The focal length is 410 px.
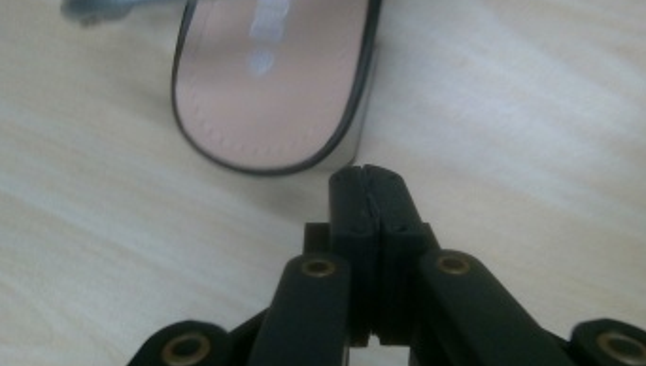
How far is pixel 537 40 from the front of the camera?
157 mm

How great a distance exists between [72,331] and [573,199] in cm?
20.9

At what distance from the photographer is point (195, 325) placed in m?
0.060

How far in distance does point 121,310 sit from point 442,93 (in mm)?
158

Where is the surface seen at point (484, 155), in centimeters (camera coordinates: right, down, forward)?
(6.3, -1.1, 15.8)

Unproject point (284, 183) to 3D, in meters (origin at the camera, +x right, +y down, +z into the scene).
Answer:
(-0.015, 0.000, 0.165)

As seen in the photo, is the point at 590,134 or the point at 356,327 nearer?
the point at 356,327

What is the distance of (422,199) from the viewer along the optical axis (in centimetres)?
16.1

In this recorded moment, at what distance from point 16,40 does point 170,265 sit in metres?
0.119

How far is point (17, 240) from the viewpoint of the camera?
0.574ft

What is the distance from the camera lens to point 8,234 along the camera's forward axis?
17.5 cm

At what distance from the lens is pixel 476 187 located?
0.159 metres

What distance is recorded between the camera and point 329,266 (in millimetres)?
71

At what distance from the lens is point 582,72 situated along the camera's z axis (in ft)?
0.510

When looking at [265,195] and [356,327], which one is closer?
[356,327]

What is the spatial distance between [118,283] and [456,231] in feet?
0.458

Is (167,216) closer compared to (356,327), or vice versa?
(356,327)

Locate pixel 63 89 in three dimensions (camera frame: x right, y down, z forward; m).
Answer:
(-0.111, -0.040, 0.173)

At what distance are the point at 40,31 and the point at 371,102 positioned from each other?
0.145m

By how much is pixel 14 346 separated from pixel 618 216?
0.251 m

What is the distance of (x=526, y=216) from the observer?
158mm
